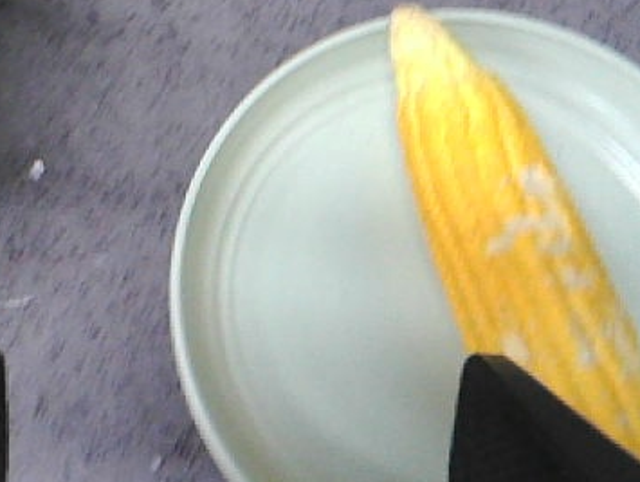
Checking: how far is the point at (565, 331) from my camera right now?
Roughly 0.265 metres from the viewpoint.

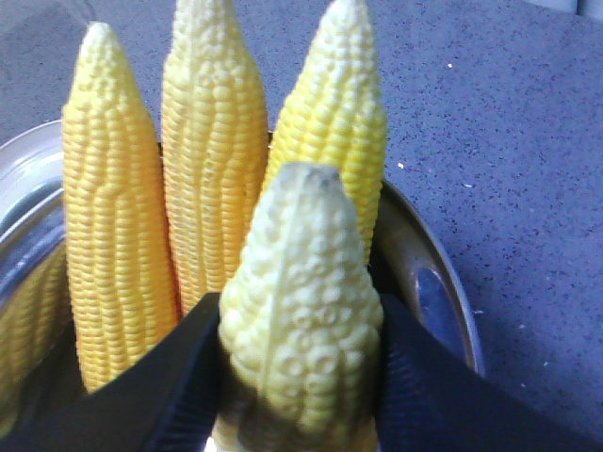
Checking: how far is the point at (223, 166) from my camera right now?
Roughly 0.182 metres from the viewpoint.

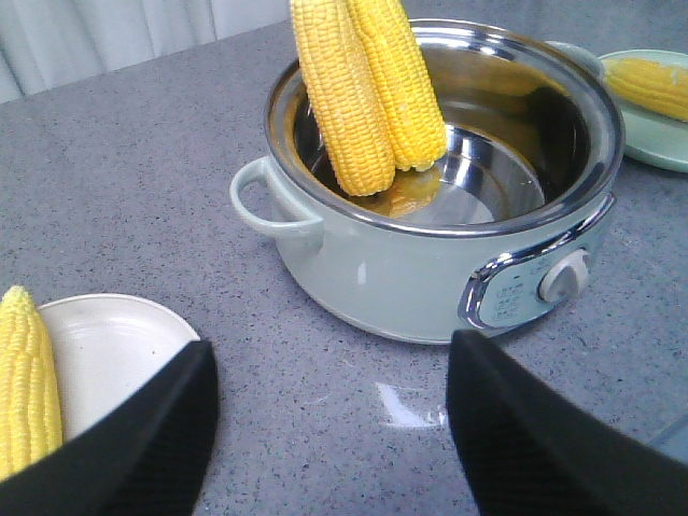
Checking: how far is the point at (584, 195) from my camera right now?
Roughly 0.309 metres from the viewpoint.

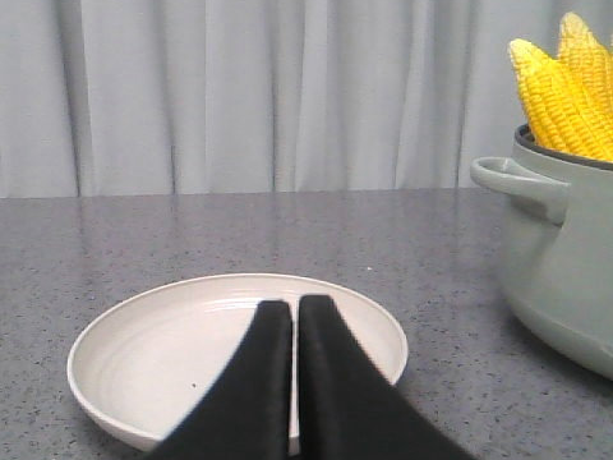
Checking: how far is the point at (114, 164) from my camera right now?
Roughly 0.779 metres from the viewpoint.

